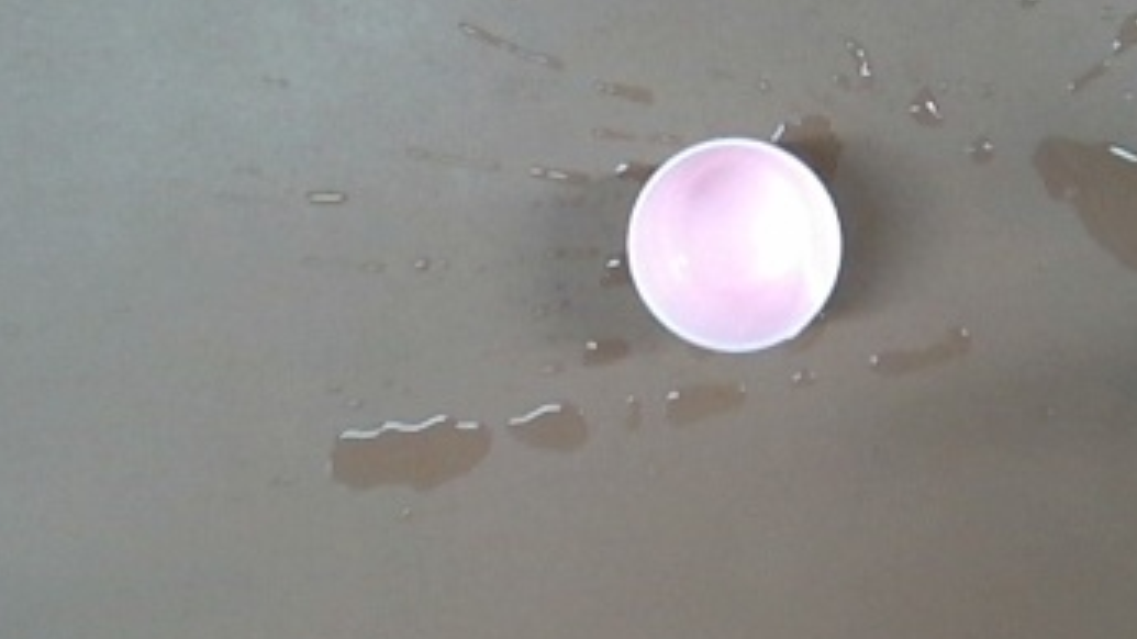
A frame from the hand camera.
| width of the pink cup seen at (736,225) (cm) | 8 |
